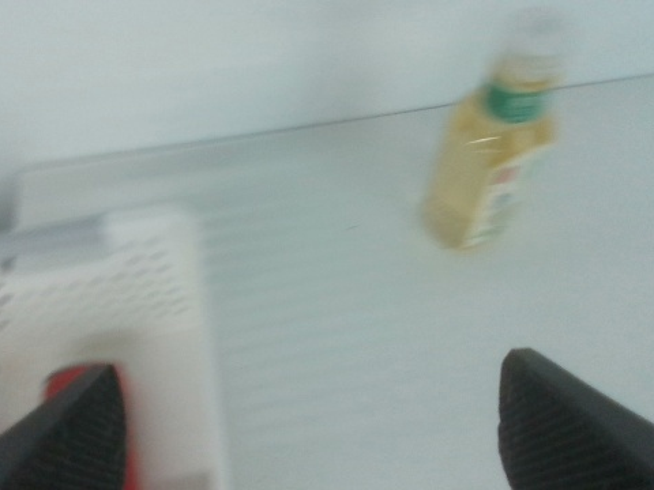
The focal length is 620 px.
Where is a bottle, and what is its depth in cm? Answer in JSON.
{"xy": [502, 123], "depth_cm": 39.0}
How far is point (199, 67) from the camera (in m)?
0.488
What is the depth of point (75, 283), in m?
0.403
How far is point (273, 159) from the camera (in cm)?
56.9
